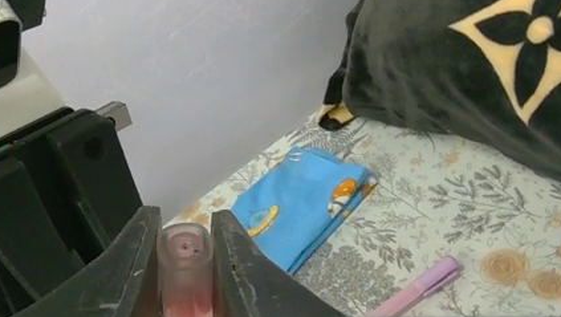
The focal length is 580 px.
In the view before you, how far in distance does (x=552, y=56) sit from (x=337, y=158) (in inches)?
12.81

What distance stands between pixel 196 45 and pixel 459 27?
0.371m

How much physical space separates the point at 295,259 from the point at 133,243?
569 mm

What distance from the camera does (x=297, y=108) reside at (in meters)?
0.917

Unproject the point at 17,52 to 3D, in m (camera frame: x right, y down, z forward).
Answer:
(-0.083, -0.034, 0.171)

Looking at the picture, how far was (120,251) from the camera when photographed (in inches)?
4.13

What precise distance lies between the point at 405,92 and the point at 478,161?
0.110 metres

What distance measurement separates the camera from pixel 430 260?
0.611 meters

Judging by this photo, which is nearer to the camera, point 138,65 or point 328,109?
point 138,65

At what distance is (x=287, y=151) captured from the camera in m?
0.829

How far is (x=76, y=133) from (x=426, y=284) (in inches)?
18.01

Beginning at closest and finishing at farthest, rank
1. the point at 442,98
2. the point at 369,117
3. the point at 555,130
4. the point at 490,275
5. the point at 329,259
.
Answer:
the point at 555,130
the point at 490,275
the point at 442,98
the point at 329,259
the point at 369,117

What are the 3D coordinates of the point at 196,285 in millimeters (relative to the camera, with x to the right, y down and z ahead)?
(-19, 28, 128)

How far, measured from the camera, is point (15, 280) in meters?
0.178

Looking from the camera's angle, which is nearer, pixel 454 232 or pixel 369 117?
pixel 454 232

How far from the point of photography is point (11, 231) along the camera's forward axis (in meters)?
0.169

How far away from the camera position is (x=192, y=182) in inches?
35.25

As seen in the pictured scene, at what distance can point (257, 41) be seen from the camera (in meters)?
0.834

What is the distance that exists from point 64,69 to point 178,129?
19.2 centimetres

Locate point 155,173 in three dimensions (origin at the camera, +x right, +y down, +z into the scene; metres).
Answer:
(-0.191, 0.022, 0.860)

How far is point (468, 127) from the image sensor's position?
623mm

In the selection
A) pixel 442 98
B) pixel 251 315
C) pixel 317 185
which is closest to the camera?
pixel 251 315

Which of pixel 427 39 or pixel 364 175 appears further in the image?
pixel 364 175
